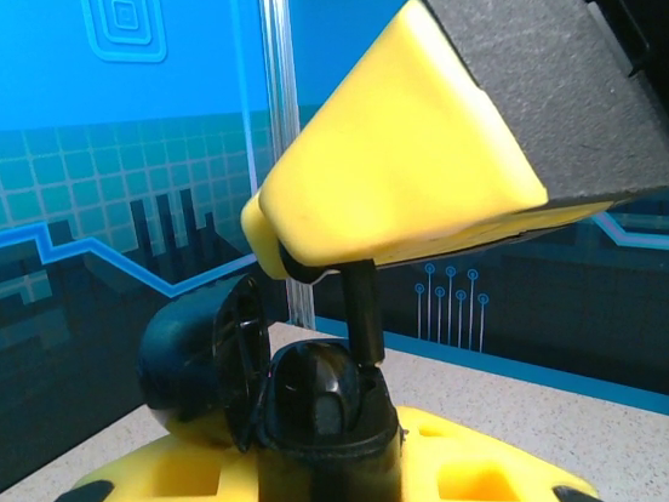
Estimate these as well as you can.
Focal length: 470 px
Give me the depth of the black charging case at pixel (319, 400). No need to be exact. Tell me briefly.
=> 66 millimetres or so.
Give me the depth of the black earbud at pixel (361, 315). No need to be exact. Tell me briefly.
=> 79 millimetres or so.
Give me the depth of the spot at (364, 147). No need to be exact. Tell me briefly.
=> 68 millimetres or so.
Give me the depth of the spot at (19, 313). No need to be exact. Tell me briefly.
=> 540 millimetres or so.
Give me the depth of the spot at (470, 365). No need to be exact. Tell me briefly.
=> 756 millimetres or so.
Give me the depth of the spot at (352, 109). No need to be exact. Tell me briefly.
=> 68 millimetres or so.
